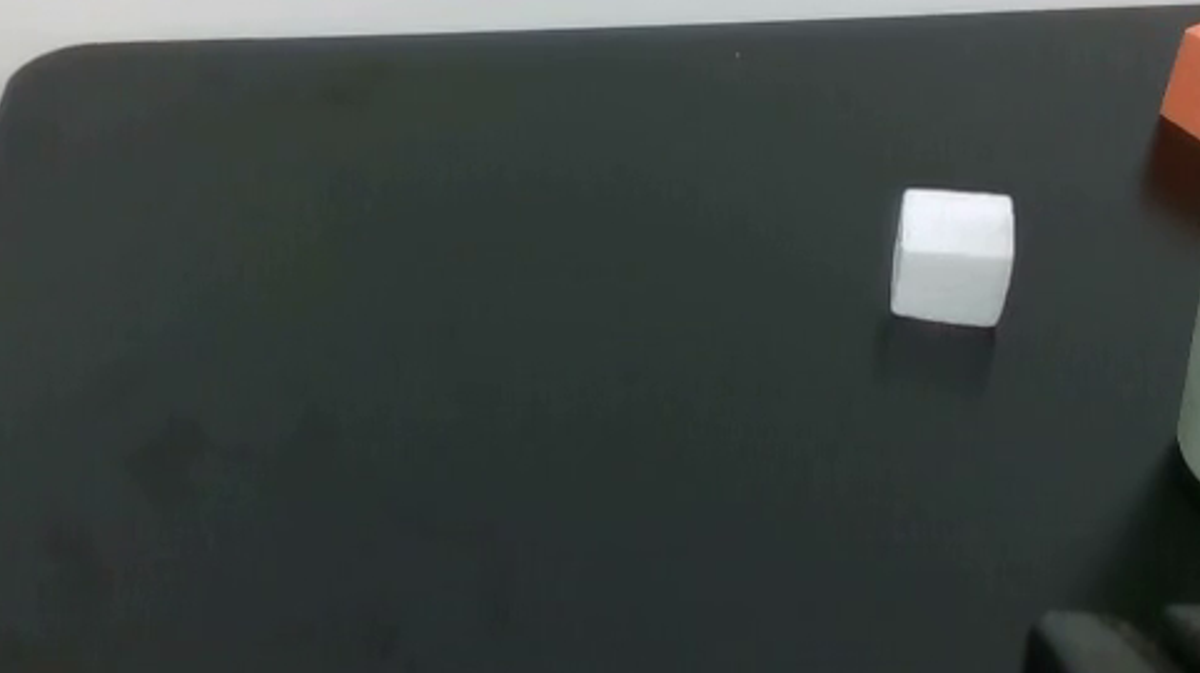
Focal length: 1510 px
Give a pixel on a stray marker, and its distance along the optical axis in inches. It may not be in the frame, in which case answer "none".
none
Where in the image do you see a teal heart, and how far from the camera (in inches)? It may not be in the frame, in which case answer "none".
none
